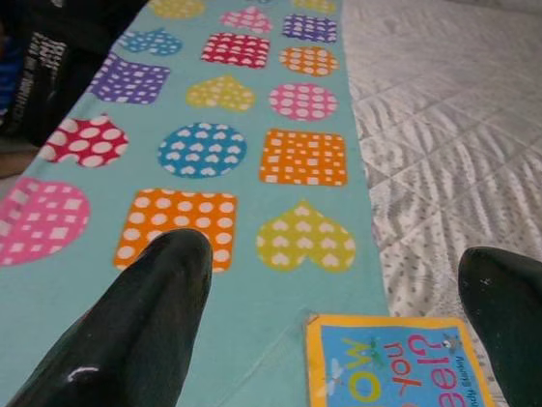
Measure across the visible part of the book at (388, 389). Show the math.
True size ≈ 18.5 cm
Edge pixels: (309, 389), (488, 389)
Size in pixels = 488 - 309 = 179 px
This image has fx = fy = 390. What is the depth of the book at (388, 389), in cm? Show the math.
Depth = focal length · true size / size in pixels = 390 · 18.5 / 179 = 40.3 cm
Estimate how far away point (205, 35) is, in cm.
85.3
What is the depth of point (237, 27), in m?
0.897
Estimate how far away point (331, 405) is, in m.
0.361
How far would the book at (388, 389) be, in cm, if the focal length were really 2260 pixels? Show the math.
Depth = focal length · true size / size in pixels = 2260 · 18.5 / 179 = 233.6 cm
